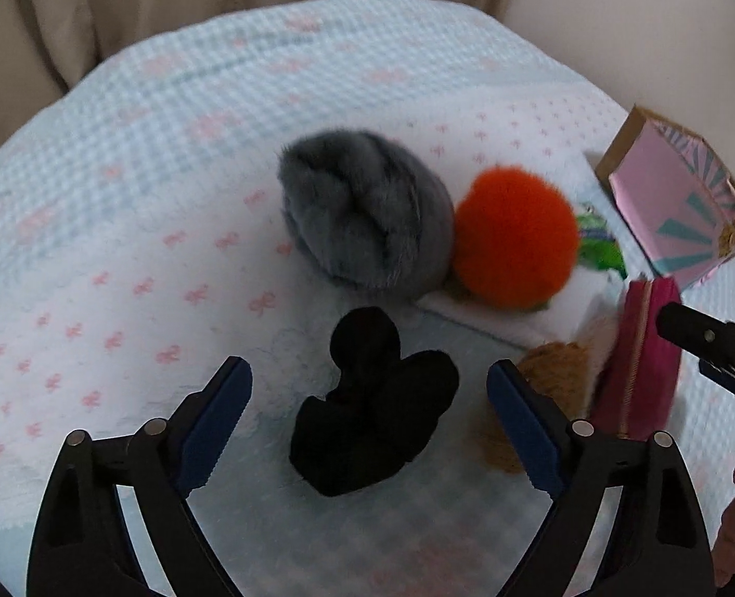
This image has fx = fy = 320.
In terms of distance to the camera, between the point at (133, 378) and the point at (192, 283) the larger belongs to the point at (192, 283).
Of the point at (437, 127) and the point at (238, 484), the camera is closer to the point at (238, 484).
From the lens, the point at (571, 166) is about 0.272 m away.
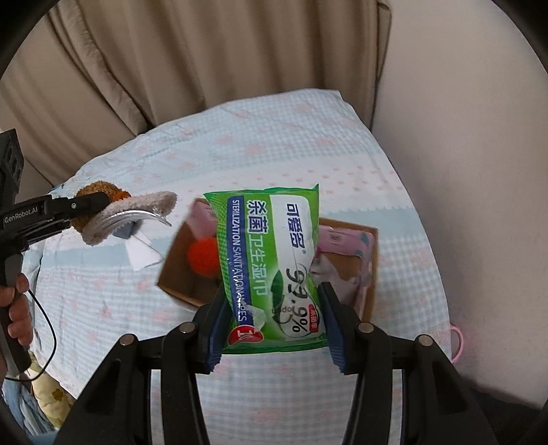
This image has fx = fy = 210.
In terms of distance to the camera, between the point at (336, 165) and the point at (391, 138) the larger belongs to the point at (391, 138).
Of the point at (400, 235) and the point at (351, 159), the camera is closer to the point at (400, 235).
From the lens, the point at (104, 284) is about 0.434 m away.
